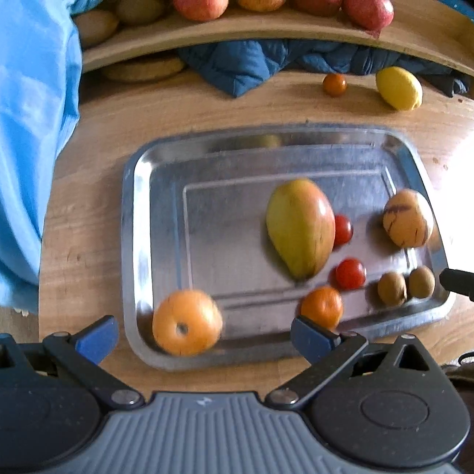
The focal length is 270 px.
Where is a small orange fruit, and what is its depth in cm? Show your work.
Pixel: (187, 328)
Opposite edges: (152, 322), (222, 322)
Apparent span = 222 - 152 = 70 px
Real span ≈ 4.9 cm
Depth = focal length * real span / apparent span = 270 * 4.9 / 70 = 18.9 cm
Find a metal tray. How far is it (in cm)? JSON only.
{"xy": [197, 194], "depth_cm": 24.2}
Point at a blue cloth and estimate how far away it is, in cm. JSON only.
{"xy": [16, 85], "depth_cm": 18.6}
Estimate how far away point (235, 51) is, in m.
0.239
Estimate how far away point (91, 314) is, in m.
0.227
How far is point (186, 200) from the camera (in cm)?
24.2
